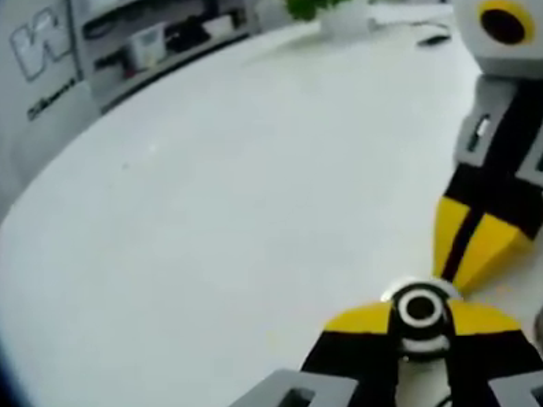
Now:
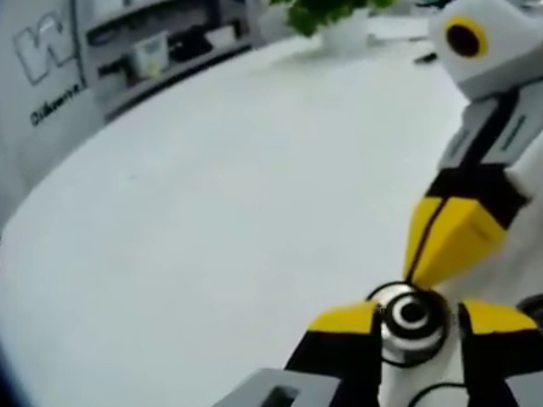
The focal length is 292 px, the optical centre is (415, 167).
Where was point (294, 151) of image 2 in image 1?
[295, 135]
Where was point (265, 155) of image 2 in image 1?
[264, 140]
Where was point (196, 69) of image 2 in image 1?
[194, 57]
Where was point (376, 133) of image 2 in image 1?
[383, 115]
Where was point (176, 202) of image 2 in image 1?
[168, 192]
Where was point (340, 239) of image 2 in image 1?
[348, 229]
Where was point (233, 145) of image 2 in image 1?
[230, 131]
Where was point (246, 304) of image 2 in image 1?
[243, 305]
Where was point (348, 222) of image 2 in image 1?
[357, 210]
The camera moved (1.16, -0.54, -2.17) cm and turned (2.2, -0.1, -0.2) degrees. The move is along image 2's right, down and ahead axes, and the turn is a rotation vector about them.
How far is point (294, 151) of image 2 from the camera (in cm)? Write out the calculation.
In image 1: (295, 135)
Lens distortion: too large to triangulate
Estimated depth ≈ 31.7 cm
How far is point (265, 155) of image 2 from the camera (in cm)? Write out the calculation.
In image 1: (264, 140)
Lens distortion: too large to triangulate
Estimated depth ≈ 31.2 cm
